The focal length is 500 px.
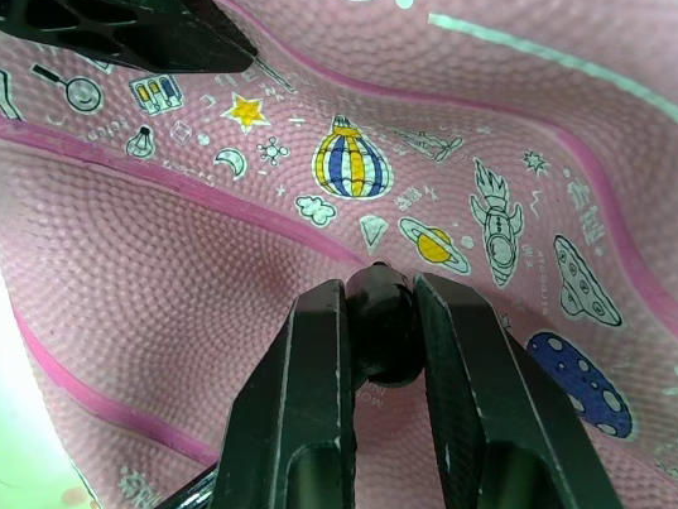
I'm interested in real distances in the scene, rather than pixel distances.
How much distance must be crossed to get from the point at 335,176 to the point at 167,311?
0.05 meters

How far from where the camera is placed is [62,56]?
0.09 m

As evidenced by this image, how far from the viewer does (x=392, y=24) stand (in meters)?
0.06

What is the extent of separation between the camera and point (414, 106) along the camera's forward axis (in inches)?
3.02

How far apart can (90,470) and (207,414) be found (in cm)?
2.6

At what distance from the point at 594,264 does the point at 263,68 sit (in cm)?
7.1

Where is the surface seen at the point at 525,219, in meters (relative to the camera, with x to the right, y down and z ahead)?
(0.033, -0.006, 0.088)

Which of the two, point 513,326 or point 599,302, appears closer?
point 599,302

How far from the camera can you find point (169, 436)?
104 mm

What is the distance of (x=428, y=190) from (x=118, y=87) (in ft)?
0.22

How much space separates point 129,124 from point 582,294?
0.09 meters

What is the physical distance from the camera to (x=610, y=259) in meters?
0.07

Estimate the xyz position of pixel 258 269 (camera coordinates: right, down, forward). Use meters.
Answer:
(-0.019, 0.003, 0.116)

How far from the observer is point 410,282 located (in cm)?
11.4

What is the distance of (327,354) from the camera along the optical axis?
2.71 inches

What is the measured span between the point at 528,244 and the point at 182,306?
71 millimetres

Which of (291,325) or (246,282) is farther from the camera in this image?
(246,282)

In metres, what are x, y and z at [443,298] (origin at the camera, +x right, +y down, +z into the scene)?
(0.018, 0.007, 0.084)

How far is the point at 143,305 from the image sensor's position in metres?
0.10

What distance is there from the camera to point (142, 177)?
10.5 centimetres

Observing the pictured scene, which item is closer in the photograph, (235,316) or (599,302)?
(599,302)
